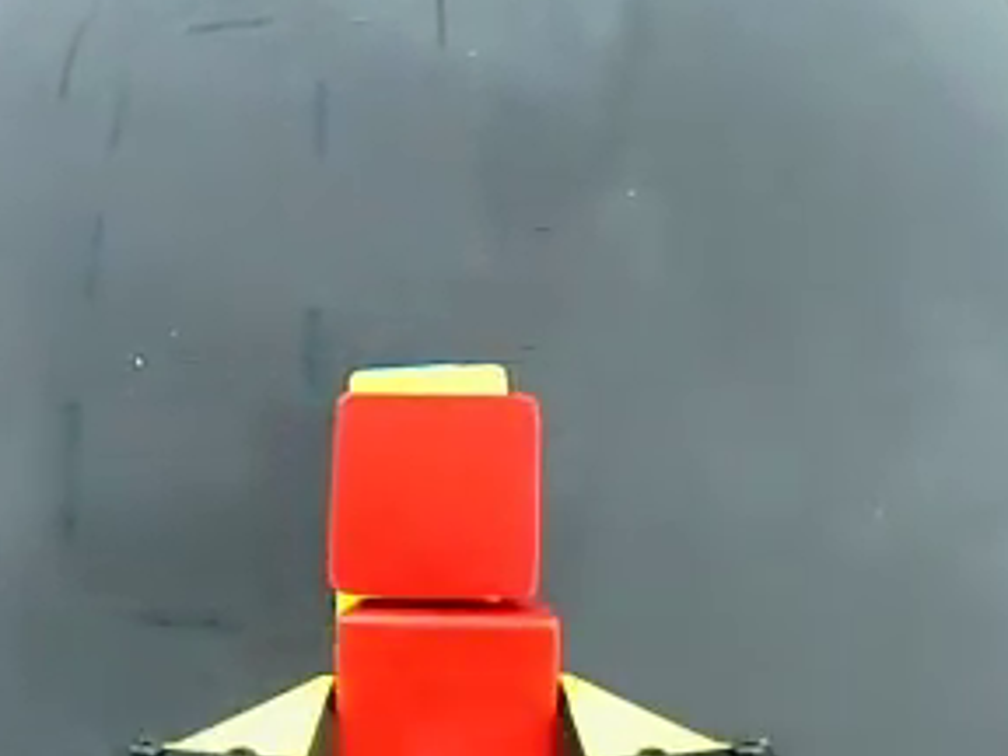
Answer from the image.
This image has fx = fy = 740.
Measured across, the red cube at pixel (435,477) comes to 27 mm.
